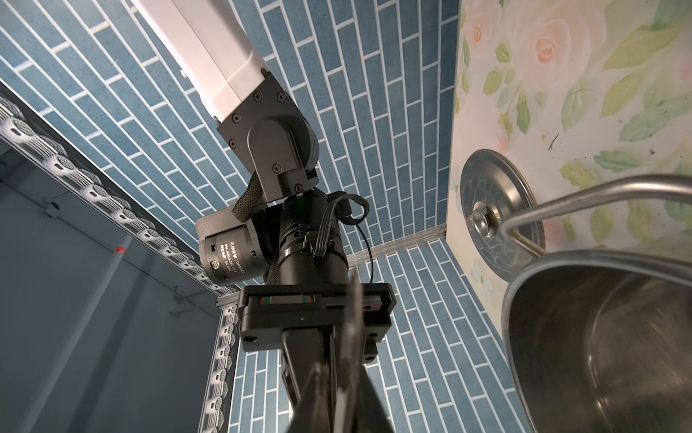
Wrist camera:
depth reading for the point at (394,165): 66.8 centimeters
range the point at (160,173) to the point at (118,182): 10.4 centimeters
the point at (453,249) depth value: 78.1 centimeters
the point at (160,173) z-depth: 58.7 centimeters
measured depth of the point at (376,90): 53.3 centimeters
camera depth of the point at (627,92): 22.3 centimeters
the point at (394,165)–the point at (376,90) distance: 19.5 centimeters
